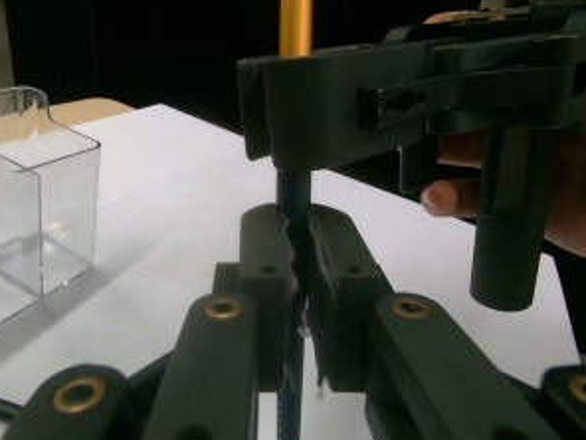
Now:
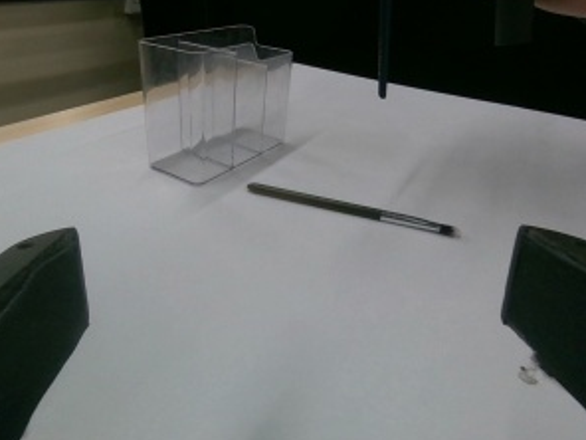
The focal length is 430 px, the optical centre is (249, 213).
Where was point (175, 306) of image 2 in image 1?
out of view
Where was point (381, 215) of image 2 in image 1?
out of view
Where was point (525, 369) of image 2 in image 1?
out of view
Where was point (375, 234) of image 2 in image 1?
out of view
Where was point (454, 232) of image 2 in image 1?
out of view
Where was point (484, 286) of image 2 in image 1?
out of view
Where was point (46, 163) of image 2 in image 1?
out of view
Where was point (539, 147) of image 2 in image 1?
[437, 278]
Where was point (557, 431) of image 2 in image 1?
out of view
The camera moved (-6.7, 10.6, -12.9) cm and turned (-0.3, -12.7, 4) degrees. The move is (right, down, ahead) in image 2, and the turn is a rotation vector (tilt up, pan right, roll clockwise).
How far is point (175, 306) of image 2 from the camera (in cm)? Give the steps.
Match in image 1: out of view, so can't triangulate
Depth by eye ≈ 22.2 cm
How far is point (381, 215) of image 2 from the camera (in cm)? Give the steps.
Match in image 1: out of view, so can't triangulate
Depth by eye ≈ 30.3 cm
